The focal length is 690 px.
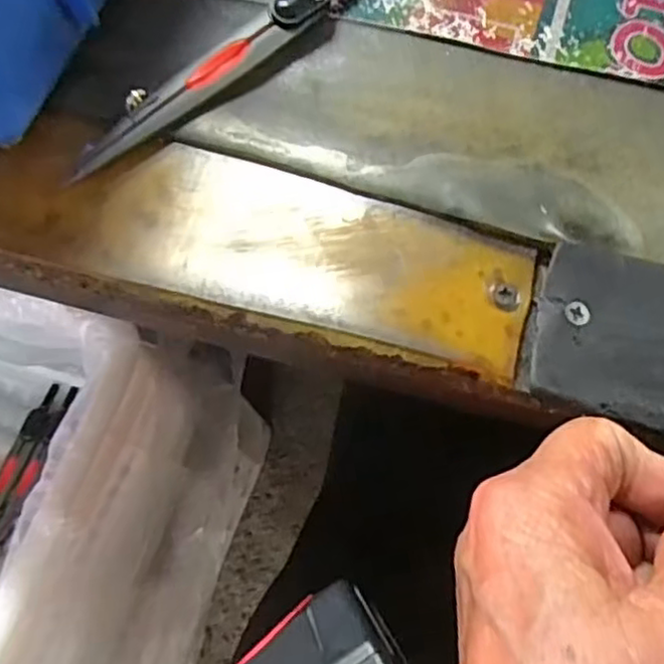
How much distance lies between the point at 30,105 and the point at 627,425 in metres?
0.21

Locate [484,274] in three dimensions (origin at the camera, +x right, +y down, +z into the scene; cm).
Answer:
(4.8, -1.8, 21.5)

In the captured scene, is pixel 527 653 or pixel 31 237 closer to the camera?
pixel 527 653

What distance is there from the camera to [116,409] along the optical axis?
339mm

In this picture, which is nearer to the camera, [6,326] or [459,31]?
[459,31]

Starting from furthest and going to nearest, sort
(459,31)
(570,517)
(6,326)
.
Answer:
(6,326) > (459,31) > (570,517)

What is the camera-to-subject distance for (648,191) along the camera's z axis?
0.22 metres

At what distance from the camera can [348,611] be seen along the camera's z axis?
0.522 ft

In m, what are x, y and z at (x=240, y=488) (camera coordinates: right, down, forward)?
(-0.105, 0.181, 0.811)

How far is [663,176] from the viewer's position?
0.726 ft

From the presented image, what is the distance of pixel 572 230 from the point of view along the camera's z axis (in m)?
0.21

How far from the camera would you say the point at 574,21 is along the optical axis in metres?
0.24

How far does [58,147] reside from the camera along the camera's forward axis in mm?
235

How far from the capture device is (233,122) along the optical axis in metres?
0.23

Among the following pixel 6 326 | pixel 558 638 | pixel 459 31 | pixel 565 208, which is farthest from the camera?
pixel 6 326

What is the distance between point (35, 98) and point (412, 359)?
5.93 inches

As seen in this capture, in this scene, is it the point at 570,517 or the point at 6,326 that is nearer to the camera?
the point at 570,517

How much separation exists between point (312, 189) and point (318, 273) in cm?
3.0

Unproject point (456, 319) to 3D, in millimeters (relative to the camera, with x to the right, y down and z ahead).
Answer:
(38, -4, 211)

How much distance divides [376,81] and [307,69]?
0.03m

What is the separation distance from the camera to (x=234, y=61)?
235 millimetres

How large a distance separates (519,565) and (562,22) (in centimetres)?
18.9

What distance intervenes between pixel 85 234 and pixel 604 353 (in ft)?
0.54
